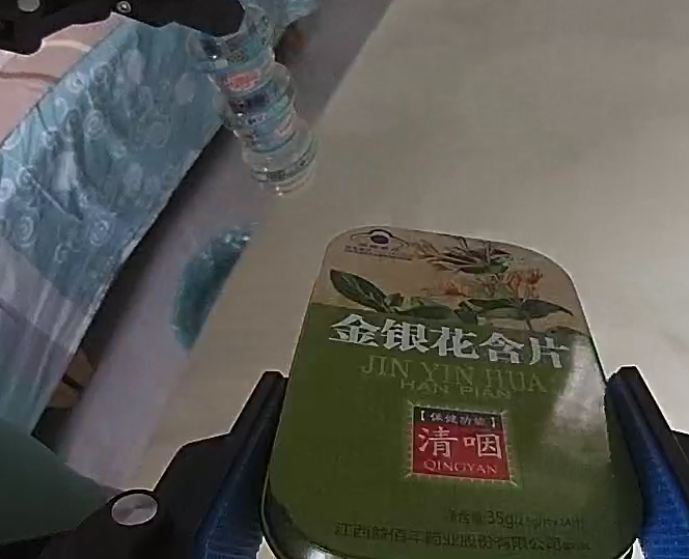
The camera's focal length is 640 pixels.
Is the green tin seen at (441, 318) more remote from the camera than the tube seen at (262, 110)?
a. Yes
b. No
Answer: b.
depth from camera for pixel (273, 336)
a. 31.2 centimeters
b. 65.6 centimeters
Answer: a.
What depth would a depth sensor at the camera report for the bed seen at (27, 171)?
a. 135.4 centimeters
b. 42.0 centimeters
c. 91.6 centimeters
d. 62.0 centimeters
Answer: c.
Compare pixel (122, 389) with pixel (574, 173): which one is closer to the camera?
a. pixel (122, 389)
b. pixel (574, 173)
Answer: b.
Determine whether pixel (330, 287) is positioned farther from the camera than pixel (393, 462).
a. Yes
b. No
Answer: a.
